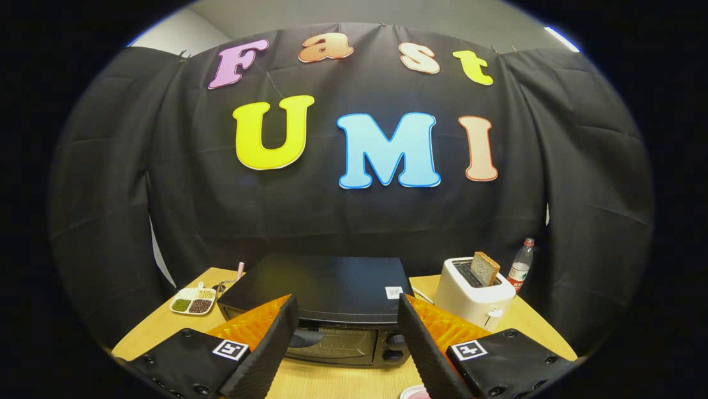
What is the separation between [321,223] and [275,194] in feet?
0.64

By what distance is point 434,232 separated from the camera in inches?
27.75

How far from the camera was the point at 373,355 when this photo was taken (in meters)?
0.22

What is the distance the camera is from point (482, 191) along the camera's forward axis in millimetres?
695

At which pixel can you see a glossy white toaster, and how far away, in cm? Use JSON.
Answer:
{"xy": [472, 292], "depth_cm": 30.4}

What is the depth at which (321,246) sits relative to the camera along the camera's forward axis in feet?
2.30

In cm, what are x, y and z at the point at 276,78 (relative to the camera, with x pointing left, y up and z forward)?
(30.2, 55.7, 62.9)

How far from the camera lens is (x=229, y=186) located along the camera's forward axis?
0.67 m

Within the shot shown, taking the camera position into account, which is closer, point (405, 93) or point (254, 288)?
point (254, 288)

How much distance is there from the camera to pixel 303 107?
64.8 cm

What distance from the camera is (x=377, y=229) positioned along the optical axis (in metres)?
0.70

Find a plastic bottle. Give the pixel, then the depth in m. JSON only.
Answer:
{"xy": [522, 263], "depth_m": 0.430}

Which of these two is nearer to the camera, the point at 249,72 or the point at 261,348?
the point at 261,348

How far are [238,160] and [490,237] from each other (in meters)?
1.06

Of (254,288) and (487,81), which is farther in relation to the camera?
(487,81)

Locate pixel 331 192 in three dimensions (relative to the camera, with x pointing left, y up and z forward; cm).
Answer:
(7.3, 2.7, 68.3)

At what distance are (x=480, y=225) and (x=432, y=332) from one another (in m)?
0.79

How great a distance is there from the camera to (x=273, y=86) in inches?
24.95

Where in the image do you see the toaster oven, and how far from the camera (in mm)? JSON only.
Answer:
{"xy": [328, 308], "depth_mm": 254}

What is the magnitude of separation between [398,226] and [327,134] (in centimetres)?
44.0
